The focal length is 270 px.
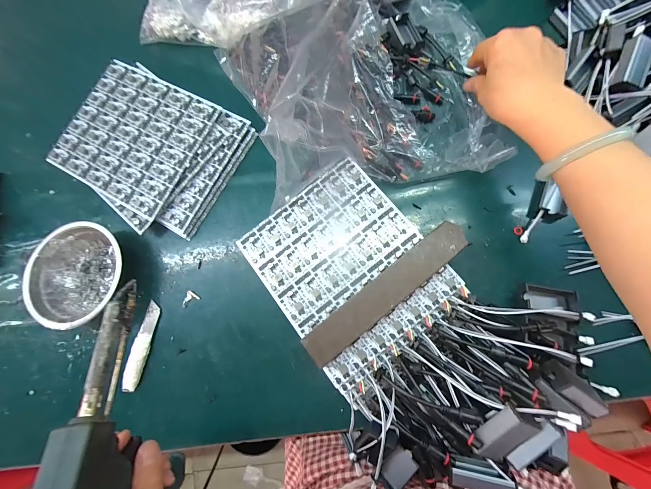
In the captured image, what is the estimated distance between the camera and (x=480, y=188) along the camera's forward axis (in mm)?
343

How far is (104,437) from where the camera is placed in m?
0.18

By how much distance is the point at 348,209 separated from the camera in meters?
0.33

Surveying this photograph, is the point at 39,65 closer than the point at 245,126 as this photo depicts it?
No

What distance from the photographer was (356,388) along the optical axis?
29.0 centimetres

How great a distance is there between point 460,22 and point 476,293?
36.5 cm

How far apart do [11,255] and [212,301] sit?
295 millimetres

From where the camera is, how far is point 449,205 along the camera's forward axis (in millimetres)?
343

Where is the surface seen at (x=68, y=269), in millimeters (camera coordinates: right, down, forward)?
(-347, 34, 370)

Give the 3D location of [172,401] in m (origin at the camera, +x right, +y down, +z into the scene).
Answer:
(-0.183, 0.188, 0.327)

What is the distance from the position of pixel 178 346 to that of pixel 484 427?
33.9cm

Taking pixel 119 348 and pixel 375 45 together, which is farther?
pixel 375 45

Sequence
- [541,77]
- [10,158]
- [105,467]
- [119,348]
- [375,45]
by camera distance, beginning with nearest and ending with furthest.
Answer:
1. [105,467]
2. [119,348]
3. [541,77]
4. [375,45]
5. [10,158]

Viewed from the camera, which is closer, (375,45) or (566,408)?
(566,408)

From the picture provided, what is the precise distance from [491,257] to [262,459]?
3.394 ft

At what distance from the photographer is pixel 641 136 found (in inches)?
11.25

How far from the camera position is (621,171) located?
8.15 inches

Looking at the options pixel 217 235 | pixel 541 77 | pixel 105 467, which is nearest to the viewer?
pixel 105 467

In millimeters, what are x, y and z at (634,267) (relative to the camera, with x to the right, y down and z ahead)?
(230, 17, 204)

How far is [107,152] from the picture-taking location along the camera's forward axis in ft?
1.22

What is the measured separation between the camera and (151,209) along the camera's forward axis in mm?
350

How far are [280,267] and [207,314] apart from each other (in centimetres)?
11.6
